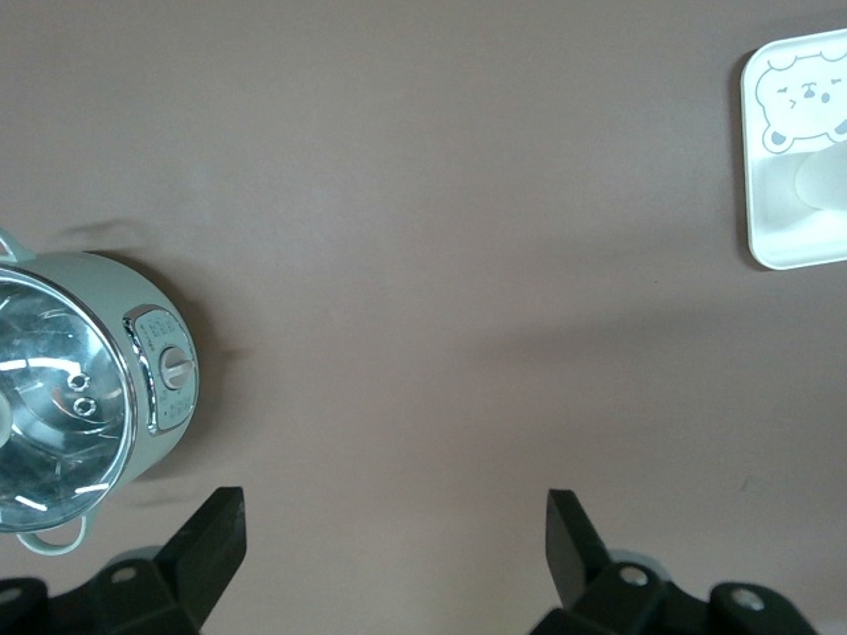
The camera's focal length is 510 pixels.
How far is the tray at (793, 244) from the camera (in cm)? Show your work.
Actual size ≈ 22.2 cm
Edge pixels: (793, 39), (793, 267)
Apparent size = 267 - 39 = 228 px
Distance = focal length * actual size / apparent size = 510 * 22.2 / 228 = 49.7 cm
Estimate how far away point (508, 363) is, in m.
0.559
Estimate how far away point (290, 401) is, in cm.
57.2
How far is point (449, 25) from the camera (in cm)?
50.4
